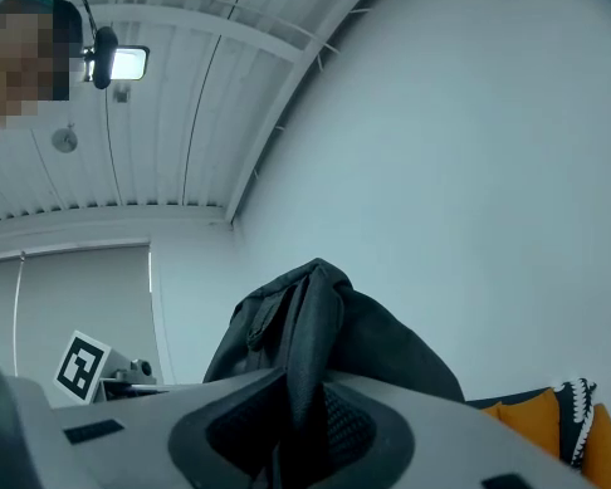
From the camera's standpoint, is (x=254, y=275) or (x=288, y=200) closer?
(x=288, y=200)

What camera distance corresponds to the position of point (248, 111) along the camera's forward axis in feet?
4.53

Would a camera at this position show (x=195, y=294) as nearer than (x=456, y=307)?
No

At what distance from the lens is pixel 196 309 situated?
1.57 m

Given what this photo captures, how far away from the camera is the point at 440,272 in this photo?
63.1cm

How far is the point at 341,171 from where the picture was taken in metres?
1.04

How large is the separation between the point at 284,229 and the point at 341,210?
55.3 centimetres

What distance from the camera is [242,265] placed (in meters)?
2.01

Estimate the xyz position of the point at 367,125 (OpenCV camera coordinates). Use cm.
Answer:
(31.7, -61.9, 88.8)

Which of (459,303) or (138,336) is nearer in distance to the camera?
(459,303)

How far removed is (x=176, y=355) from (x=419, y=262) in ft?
6.27

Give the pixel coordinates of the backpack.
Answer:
(303,347)

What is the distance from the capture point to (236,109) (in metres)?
1.34

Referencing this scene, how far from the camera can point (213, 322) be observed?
1.58 m

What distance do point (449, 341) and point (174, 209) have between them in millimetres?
2517

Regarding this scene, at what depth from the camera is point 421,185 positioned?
69.8 centimetres

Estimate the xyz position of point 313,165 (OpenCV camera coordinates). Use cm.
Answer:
(5.4, -52.2, 121.9)

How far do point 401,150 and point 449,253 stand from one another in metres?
0.48
